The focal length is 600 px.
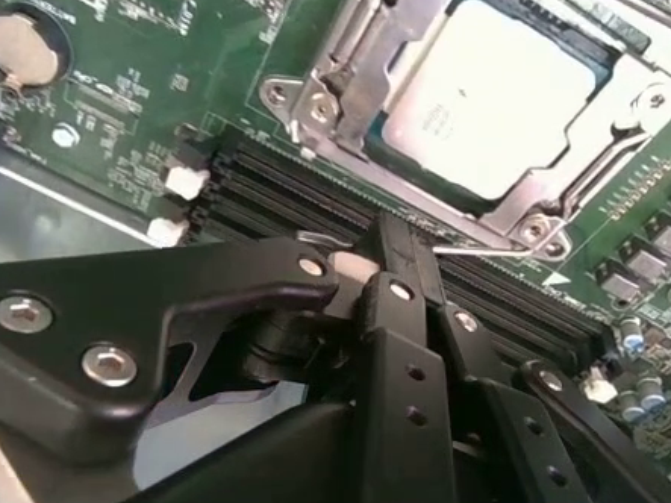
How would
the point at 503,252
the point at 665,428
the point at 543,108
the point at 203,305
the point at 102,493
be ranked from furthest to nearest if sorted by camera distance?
the point at 665,428
the point at 503,252
the point at 543,108
the point at 203,305
the point at 102,493

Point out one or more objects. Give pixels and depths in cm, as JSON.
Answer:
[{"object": "cpu", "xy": [508, 88], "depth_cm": 14.8}]

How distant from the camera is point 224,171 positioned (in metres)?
0.174

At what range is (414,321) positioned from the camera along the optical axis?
11.1 centimetres

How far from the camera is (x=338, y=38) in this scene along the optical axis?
0.495 ft

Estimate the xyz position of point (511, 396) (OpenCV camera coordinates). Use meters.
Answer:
(0.029, 0.024, 0.097)

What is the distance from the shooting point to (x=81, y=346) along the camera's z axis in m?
0.071

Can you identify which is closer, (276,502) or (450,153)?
(276,502)

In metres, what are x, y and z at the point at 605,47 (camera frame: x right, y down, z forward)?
(0.064, -0.048, 0.142)

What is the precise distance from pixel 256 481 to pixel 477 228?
0.425 feet

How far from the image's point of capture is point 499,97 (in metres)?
0.150

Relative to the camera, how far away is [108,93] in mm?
177

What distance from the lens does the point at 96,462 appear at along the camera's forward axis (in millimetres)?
68

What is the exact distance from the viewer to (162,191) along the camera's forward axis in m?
0.196

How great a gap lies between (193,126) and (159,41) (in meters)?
0.025

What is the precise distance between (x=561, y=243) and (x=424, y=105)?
63 millimetres

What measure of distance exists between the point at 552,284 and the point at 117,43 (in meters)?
0.149

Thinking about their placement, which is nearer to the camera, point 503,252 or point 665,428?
point 503,252
